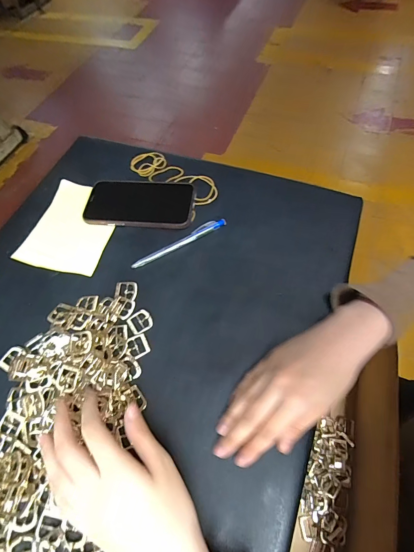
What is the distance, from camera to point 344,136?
4.976 ft

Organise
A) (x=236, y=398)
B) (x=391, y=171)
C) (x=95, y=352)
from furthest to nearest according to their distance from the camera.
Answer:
(x=391, y=171), (x=95, y=352), (x=236, y=398)

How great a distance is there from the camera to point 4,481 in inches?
11.35

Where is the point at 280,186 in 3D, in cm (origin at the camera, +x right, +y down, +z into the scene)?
(11.0, -13.4, 45.4)

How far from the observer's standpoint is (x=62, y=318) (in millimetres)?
370

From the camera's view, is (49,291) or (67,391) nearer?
(67,391)

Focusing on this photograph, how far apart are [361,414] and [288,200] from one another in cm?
32.2

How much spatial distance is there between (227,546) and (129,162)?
0.503m

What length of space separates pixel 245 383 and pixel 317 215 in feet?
0.834

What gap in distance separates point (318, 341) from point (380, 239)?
1.182 m

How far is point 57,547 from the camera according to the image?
0.265 m

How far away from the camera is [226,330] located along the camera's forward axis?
35.7 centimetres

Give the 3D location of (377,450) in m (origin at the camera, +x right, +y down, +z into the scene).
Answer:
(0.215, 0.221, 0.384)

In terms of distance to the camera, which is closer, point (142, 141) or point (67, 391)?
point (67, 391)

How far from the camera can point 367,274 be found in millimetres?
1290

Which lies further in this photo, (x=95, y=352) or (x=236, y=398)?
(x=95, y=352)

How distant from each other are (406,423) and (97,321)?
1.429ft

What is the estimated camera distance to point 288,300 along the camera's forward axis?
37.0 cm

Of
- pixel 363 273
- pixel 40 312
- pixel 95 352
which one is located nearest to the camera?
pixel 95 352

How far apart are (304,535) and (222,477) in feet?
0.712

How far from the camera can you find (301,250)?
404mm

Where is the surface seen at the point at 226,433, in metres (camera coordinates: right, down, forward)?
(0.019, 0.154, 0.297)

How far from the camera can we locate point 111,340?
353mm
